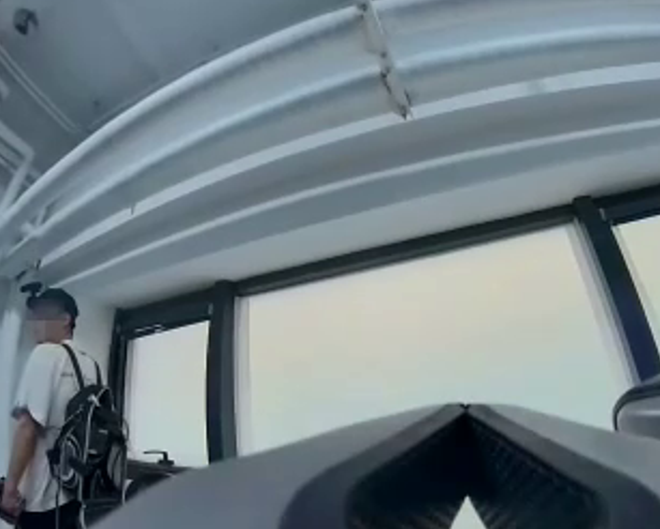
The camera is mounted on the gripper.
How far away from the viewer does the spot at x=312, y=315 sit?
1) 2.43 m
2) 1.49 m
Answer: 2)
which is deeper the spot at x=241, y=143 or the spot at x=317, y=394
1) the spot at x=241, y=143
2) the spot at x=317, y=394
Answer: 2)
Check whether the distance from the camera to the spot at x=213, y=433 is below 3 m.
1) No
2) Yes
Answer: 2)
Is it more than 0.48 m from the camera to the spot at x=643, y=209?
1) No
2) Yes
Answer: 2)
Where along the depth axis is the spot at x=175, y=265, counting from the camera?
1) 2.29 m
2) 1.03 m
3) 1.54 m
Answer: 3)
